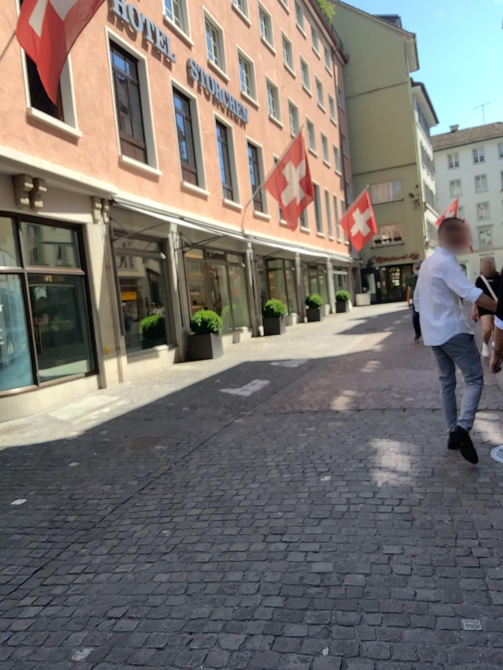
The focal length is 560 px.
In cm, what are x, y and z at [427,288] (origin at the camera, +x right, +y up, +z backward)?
(127, 33, -411)

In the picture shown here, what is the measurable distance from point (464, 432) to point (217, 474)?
1855 millimetres

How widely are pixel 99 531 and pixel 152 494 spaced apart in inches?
24.0

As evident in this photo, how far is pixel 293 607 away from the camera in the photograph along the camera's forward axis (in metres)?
2.34

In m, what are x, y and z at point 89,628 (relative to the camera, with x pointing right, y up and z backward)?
(-0.69, -1.25, -2.38)

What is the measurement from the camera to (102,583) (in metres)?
2.77

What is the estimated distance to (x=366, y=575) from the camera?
2543mm

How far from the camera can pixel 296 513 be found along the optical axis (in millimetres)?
3363

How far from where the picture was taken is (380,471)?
3973 mm

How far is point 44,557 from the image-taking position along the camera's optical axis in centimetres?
317

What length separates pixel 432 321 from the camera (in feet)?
13.4

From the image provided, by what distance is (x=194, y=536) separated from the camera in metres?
3.20

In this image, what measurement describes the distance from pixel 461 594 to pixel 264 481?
1.84m

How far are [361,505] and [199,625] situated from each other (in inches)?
55.0

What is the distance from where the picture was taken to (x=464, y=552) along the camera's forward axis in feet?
8.81

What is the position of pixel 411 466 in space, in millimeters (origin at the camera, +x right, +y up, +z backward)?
(1133, -948, -4016)
